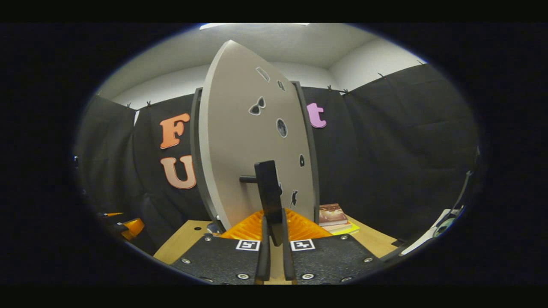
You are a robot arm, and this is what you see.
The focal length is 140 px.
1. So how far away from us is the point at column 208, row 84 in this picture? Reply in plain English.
It's 7.7 centimeters away.
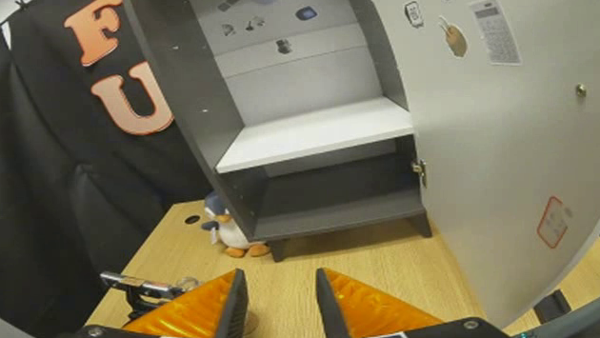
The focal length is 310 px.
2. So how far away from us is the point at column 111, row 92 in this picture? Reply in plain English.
It's 77.6 centimeters away.
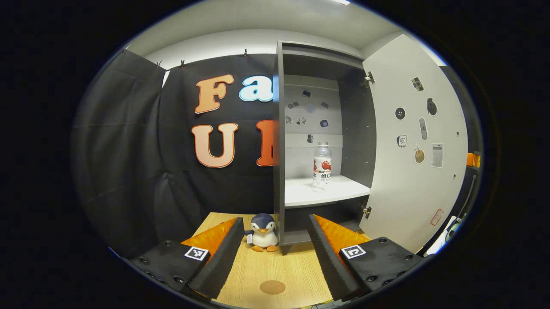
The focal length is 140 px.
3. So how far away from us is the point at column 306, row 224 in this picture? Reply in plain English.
It's 51.7 centimeters away.
